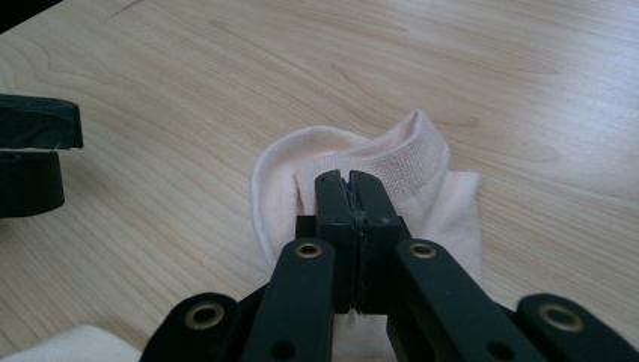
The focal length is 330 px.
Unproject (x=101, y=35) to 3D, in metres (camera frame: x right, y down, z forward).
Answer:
(-0.180, -0.120, 0.269)

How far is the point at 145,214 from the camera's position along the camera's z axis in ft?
0.552

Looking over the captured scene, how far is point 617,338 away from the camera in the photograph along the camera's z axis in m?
0.051

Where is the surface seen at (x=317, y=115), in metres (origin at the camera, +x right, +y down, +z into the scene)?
(-0.001, -0.039, 0.195)

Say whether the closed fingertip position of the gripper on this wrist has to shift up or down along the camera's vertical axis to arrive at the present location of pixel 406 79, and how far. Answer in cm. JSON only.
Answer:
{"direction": "up", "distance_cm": 7.0}

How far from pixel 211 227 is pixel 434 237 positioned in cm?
10.3

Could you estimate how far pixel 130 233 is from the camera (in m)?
0.164

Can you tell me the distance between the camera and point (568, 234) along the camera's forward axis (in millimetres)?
141

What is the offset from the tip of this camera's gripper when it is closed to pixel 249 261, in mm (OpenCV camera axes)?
(-40, 30, 36)

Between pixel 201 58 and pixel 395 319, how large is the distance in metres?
0.228

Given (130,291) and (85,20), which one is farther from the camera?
(85,20)

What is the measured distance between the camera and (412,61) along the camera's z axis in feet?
0.701

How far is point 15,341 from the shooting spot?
140mm

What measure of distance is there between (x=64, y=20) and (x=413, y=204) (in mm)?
342

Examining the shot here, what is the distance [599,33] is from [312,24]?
191 millimetres

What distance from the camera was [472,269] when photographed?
0.134 metres

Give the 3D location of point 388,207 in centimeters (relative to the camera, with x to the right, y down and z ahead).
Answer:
(1.8, 0.7, 8.4)

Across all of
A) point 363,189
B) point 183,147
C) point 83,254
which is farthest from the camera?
point 183,147

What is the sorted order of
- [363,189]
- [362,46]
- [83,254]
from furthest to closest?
[362,46], [83,254], [363,189]

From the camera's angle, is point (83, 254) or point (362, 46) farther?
point (362, 46)

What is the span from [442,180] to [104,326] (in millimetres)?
160

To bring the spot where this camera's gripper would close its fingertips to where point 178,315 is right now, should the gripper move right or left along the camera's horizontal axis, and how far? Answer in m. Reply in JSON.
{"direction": "left", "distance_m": 0.033}

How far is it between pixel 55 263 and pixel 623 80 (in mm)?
320

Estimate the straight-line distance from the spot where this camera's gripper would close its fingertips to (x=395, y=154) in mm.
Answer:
36

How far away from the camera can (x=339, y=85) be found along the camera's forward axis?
8.18 inches

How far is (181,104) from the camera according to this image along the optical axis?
0.697 feet
